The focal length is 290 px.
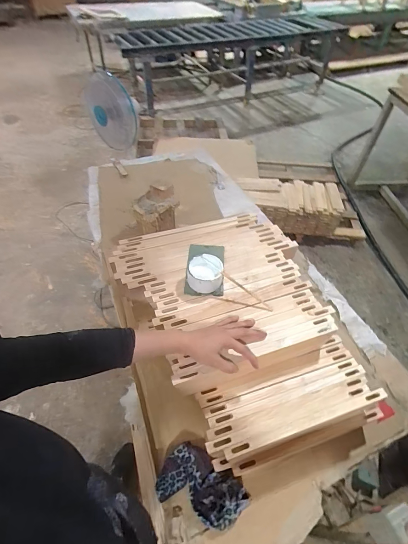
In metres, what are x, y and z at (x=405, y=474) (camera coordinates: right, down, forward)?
(0.805, 0.808, 1.163)

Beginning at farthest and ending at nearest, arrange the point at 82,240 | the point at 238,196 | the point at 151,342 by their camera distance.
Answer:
the point at 82,240 > the point at 238,196 > the point at 151,342

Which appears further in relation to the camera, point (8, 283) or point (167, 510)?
point (8, 283)

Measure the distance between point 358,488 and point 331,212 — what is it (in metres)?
1.602

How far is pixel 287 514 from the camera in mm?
609

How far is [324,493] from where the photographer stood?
1249 millimetres

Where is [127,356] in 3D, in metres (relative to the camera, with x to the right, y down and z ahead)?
(-0.127, 0.141, 0.488)

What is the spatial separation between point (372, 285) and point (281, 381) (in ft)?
5.488

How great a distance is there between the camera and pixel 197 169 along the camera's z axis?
5.066 ft

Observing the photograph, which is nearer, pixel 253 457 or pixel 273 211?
pixel 253 457

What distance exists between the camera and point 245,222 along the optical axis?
984 mm

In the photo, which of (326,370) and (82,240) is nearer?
(326,370)

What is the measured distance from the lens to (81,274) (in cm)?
202.3

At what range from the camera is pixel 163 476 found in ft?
2.088

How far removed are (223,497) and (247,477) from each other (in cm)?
8.3

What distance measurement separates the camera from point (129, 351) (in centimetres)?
48.8

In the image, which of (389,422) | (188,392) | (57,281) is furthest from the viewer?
(57,281)

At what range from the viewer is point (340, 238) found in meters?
2.204

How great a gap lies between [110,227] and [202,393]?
83.2 centimetres

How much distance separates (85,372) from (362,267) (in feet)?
6.850

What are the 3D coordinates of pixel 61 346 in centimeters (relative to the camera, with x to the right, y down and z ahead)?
(-21.7, 11.3, 44.6)

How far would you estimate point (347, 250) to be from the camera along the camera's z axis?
216.3 cm

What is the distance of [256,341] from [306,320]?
134 millimetres
